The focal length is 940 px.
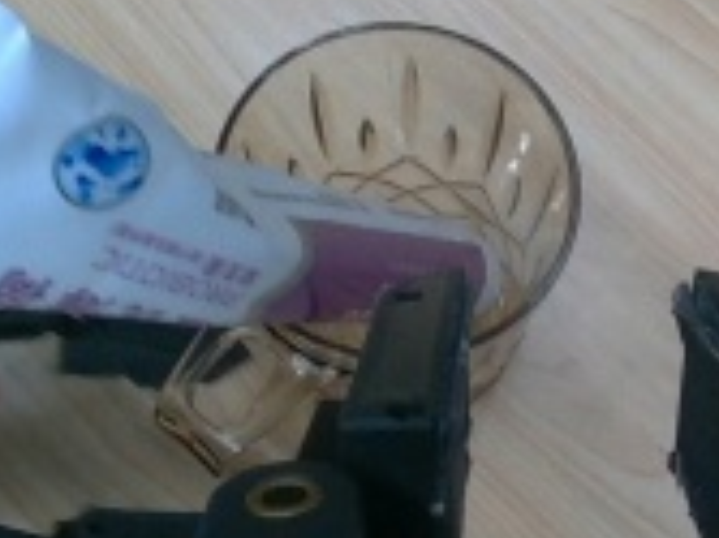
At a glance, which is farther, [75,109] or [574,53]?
[574,53]

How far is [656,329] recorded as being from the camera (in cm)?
28.8

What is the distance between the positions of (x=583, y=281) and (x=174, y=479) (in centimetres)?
13.9

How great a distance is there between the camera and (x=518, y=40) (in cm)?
32.6

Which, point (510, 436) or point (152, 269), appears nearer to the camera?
point (152, 269)

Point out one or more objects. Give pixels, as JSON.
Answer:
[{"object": "mug", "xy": [436, 135]}]

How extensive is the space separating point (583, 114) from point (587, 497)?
0.426ft

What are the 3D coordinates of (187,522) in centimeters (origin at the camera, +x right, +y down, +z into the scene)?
(-3.8, 5.7, 21.1)

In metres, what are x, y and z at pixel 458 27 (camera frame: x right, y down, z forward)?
(0.035, -0.084, 0.329)

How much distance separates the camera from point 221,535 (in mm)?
68

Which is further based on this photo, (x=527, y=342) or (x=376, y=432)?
(x=527, y=342)

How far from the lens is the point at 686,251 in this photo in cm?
29.8

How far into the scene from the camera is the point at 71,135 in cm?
11.9

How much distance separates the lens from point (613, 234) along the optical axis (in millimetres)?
300

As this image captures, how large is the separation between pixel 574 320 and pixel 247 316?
0.156 metres

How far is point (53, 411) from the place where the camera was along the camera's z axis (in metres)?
0.288

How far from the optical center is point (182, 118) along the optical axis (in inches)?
12.67

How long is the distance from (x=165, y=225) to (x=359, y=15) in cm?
21.5
